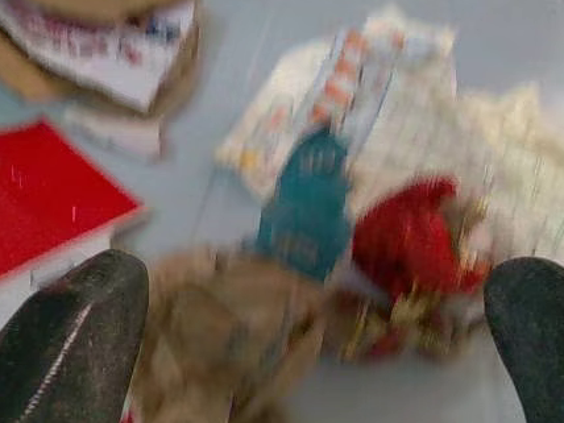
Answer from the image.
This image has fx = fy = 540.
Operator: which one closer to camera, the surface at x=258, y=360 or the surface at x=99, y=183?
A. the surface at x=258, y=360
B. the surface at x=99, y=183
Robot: A
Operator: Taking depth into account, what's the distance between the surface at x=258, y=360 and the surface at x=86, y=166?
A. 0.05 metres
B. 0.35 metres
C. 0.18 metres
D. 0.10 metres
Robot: D
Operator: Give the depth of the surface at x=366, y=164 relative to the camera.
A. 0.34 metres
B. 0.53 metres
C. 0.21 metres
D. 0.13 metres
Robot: C
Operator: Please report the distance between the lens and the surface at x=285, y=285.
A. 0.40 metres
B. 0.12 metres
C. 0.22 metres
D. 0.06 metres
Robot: B
